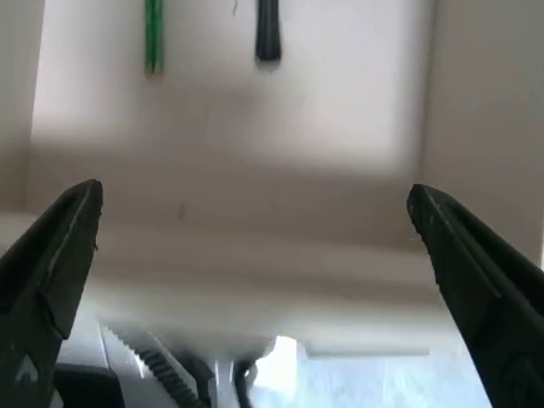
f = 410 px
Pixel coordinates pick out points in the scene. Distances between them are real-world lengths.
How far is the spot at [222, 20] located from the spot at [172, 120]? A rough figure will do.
4 inches.
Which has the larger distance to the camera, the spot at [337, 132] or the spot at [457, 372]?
The spot at [457, 372].
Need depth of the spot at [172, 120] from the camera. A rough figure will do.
13 inches.
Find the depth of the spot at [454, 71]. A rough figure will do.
12 inches.
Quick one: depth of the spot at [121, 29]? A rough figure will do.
13 inches.
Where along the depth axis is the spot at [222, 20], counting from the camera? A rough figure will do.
14 inches.
